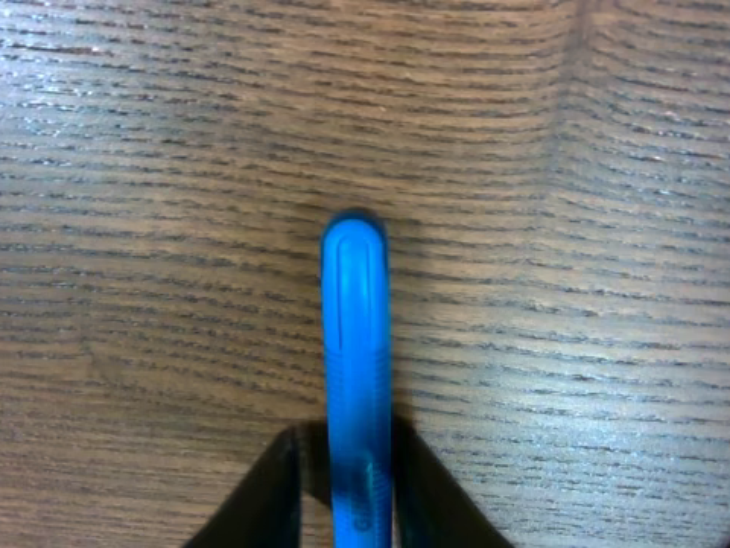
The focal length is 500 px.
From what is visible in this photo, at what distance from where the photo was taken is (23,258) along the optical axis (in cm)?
8.2

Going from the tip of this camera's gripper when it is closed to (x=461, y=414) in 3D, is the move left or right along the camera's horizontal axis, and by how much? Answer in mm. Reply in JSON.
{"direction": "right", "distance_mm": 20}

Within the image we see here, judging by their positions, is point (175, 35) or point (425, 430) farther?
point (425, 430)

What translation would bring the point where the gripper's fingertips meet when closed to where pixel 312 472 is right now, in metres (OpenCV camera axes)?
(-0.009, 0.005, 0.004)

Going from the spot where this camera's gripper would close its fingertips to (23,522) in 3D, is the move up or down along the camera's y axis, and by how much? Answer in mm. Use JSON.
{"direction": "down", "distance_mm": 19}

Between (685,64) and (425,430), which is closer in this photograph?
(685,64)

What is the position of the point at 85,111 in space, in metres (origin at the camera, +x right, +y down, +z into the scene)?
(-0.042, -0.025, 0.074)

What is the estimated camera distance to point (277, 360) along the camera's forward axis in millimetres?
89

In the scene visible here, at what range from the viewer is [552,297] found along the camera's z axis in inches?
3.34

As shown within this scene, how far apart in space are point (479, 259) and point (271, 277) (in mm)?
35

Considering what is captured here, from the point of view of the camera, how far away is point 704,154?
7.6 cm

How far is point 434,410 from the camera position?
0.093 m

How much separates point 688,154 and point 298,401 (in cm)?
7.7

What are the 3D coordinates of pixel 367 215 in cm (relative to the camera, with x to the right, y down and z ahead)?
(0.0, -0.9, 7.9)

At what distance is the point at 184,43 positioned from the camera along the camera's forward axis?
71 mm

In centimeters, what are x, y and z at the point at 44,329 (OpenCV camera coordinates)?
(-5.7, 1.0, 8.7)

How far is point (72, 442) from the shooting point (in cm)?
9.6

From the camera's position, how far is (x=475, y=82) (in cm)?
7.2

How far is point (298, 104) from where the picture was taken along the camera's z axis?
0.242 feet

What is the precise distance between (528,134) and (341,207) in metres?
0.031

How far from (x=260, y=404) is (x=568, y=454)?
0.198 ft

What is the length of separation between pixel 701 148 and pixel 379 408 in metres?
0.065

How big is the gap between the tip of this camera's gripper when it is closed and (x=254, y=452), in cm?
2.0
